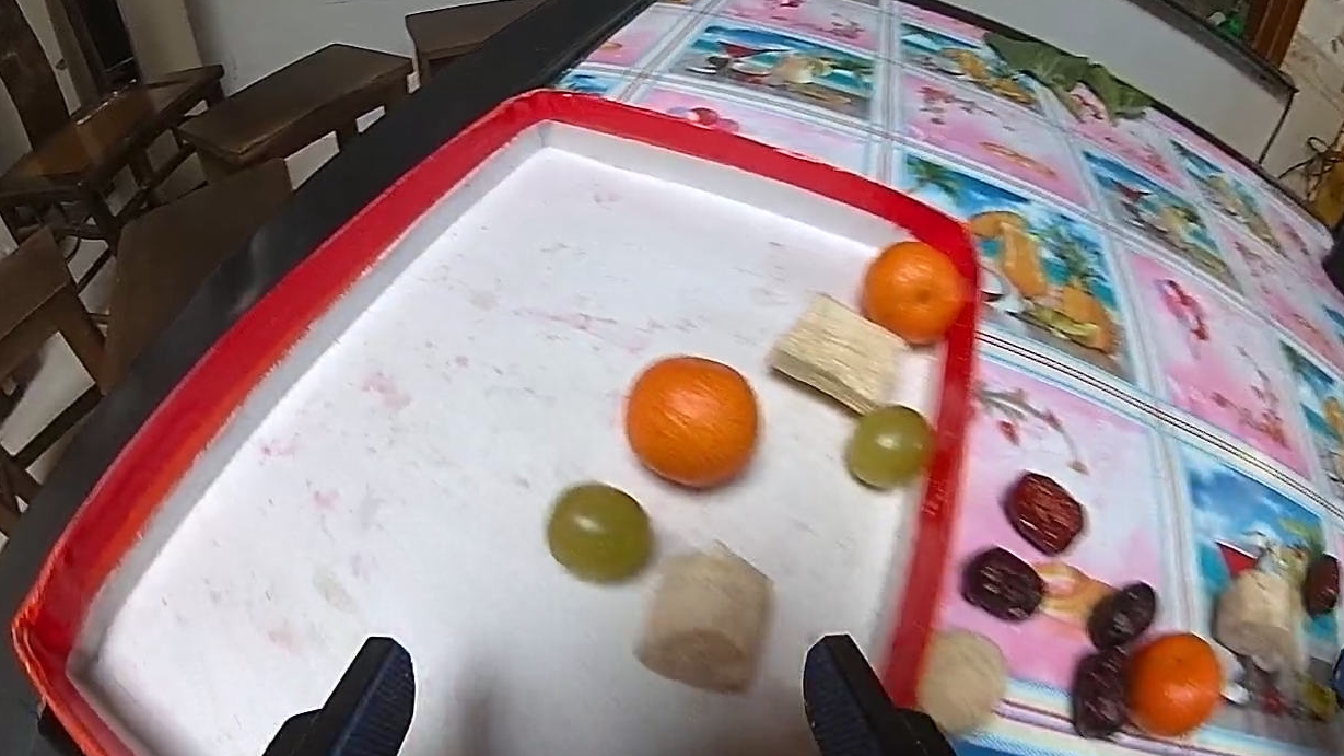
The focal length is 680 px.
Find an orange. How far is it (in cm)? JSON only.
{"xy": [692, 410], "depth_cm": 16.6}
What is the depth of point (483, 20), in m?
1.123
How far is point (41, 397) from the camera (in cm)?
111.9
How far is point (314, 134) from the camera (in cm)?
91.2
